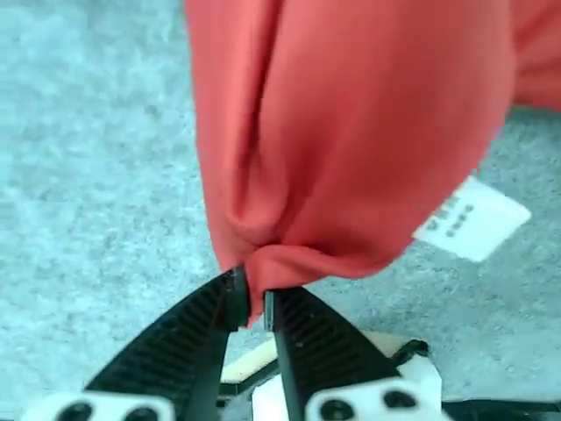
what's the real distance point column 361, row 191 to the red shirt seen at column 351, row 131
2.0cm
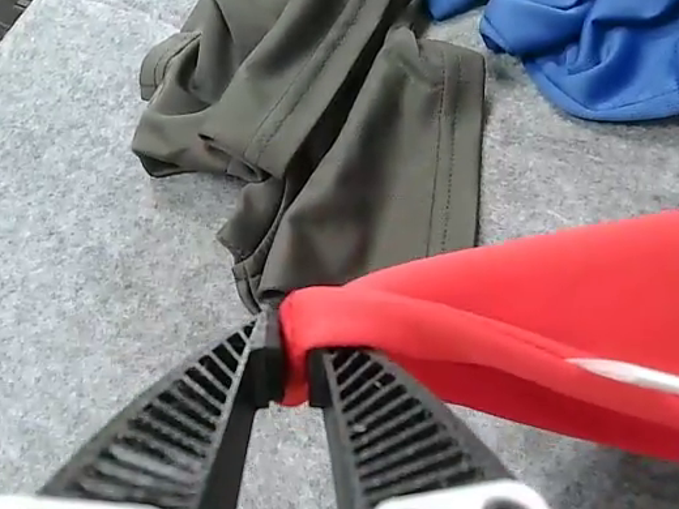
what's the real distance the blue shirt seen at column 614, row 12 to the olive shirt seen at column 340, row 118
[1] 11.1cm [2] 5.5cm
[1] 11.1cm
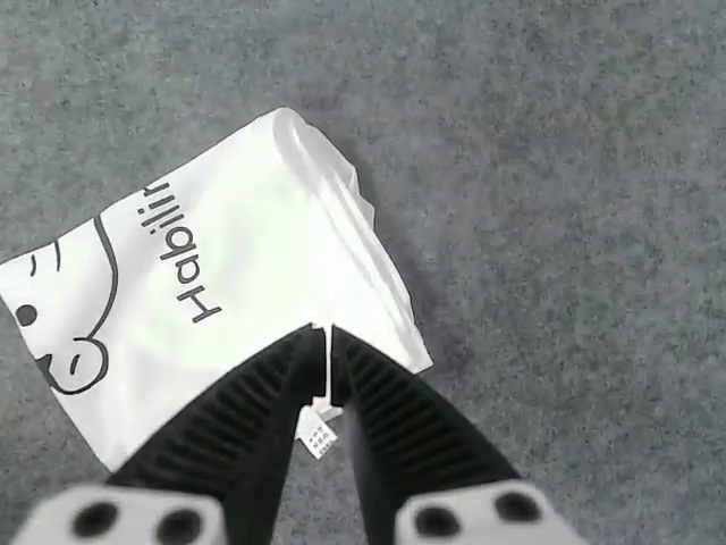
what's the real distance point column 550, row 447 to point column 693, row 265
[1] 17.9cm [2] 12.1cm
[2] 12.1cm
